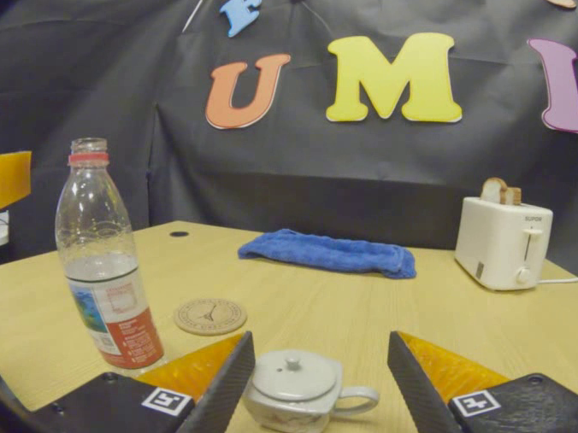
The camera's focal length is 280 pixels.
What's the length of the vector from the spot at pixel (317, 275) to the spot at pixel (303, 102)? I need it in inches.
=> 21.4 inches
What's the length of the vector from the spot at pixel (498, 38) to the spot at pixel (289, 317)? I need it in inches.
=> 33.6 inches
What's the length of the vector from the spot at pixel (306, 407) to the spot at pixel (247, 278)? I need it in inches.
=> 13.7 inches
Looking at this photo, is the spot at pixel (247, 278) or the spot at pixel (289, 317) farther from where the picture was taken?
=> The spot at pixel (247, 278)
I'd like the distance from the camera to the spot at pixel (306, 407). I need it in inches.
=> 4.4 inches
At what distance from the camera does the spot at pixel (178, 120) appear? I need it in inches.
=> 36.4 inches
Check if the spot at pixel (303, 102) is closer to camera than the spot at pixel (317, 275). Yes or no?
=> No
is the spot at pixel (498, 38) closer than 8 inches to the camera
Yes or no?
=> No
